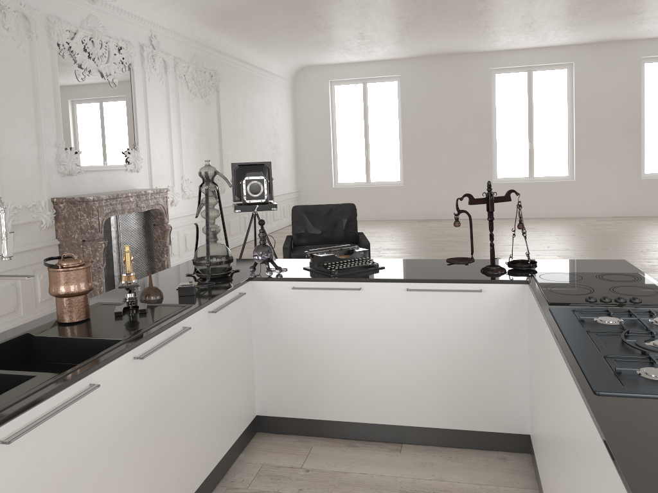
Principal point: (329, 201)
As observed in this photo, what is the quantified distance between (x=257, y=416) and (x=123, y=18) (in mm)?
5613

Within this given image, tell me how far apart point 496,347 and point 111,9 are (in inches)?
238

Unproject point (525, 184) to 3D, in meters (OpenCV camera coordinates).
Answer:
(4.51, -0.38, 12.99)

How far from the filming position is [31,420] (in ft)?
5.11

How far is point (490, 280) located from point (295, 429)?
1349 millimetres

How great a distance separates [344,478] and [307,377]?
1.86ft

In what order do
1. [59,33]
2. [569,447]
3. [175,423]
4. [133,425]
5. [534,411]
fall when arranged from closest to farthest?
[569,447] → [133,425] → [175,423] → [534,411] → [59,33]

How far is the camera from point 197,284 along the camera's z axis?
118 inches

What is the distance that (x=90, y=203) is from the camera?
5700 millimetres

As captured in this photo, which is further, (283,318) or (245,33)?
(245,33)

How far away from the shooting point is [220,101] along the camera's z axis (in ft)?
31.9

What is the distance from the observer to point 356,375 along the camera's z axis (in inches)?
119

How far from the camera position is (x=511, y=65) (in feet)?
42.2

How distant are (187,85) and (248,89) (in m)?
2.61

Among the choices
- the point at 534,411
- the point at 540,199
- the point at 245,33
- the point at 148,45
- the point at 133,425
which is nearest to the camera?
the point at 133,425

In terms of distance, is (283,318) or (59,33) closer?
(283,318)

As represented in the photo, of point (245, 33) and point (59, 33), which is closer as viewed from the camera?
point (59, 33)

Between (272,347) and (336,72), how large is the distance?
1139 cm

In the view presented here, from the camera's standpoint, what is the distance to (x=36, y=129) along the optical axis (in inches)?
220

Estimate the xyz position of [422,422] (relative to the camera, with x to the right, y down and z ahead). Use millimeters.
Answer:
(488, 1155, 2965)

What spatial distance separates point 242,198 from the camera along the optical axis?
672 centimetres

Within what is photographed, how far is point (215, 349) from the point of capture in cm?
269

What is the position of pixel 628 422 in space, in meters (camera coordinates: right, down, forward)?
(0.69, 0.51, 1.30)
